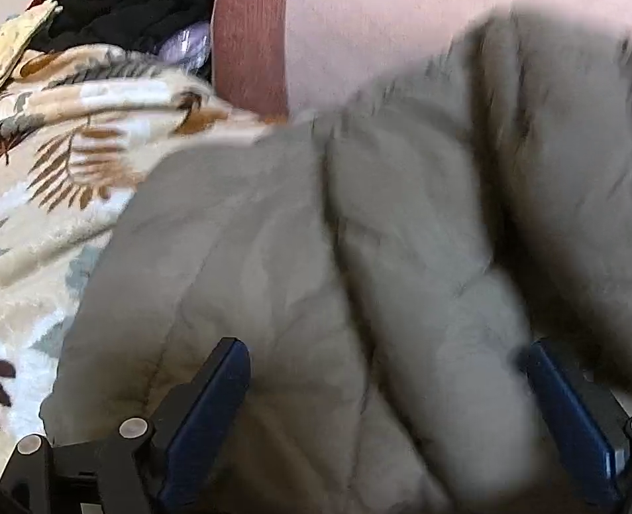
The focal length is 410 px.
Roughly how far is the spot at 123,465 from the spot at 132,414 in the actual scene? No need to be exact. ~6cm.
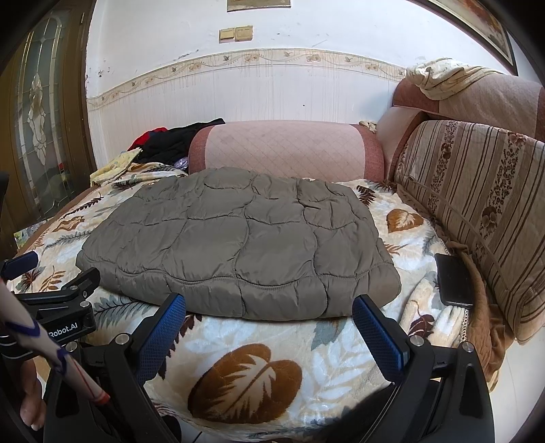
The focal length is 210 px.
Roughly how far is the spot at 350,362 from the spot at 380,247 in the actual scene? No need to be exact. ~16cm.
